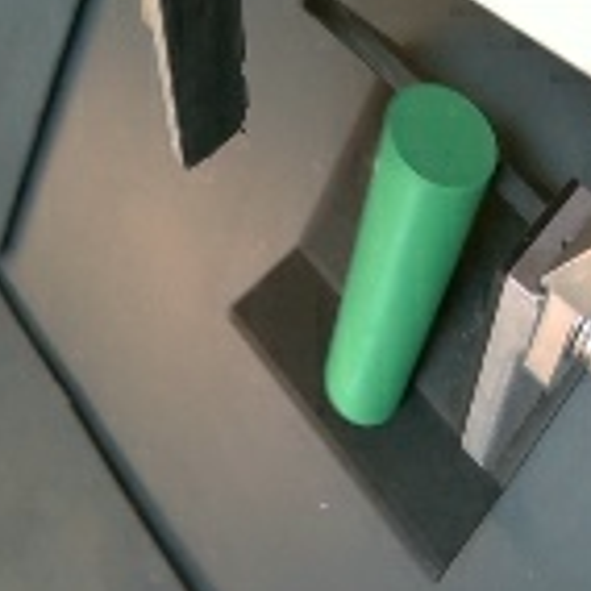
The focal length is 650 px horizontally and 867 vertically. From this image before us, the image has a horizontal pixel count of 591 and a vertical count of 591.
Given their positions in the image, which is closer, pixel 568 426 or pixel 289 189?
pixel 568 426

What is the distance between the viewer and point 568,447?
243mm

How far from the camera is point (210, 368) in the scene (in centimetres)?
33.2

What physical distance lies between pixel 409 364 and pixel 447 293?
38 mm

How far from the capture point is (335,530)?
0.297 meters

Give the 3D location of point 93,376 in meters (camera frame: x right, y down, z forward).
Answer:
(-0.117, 0.036, 0.377)

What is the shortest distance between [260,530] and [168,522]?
61 millimetres

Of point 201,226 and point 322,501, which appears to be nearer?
point 322,501

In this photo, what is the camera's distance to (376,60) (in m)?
0.215

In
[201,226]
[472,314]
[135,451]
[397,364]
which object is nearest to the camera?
[397,364]

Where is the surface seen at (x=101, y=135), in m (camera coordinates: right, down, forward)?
(-0.106, -0.065, 0.365)

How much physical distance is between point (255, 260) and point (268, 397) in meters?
0.050

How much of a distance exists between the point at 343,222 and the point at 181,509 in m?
0.151

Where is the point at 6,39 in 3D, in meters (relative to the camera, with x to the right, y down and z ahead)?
(-0.158, -0.104, 0.366)

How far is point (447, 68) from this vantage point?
0.869ft

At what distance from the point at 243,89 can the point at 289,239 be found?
138mm

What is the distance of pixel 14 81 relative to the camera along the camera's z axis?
0.374 m

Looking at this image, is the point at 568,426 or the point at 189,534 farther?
the point at 189,534

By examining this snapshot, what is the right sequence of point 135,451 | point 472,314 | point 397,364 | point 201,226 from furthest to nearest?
point 135,451 → point 201,226 → point 472,314 → point 397,364

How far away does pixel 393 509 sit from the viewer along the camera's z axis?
0.243m

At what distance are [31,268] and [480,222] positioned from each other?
0.277 m

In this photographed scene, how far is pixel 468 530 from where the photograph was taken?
0.241m

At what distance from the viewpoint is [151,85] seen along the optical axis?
1.134 ft
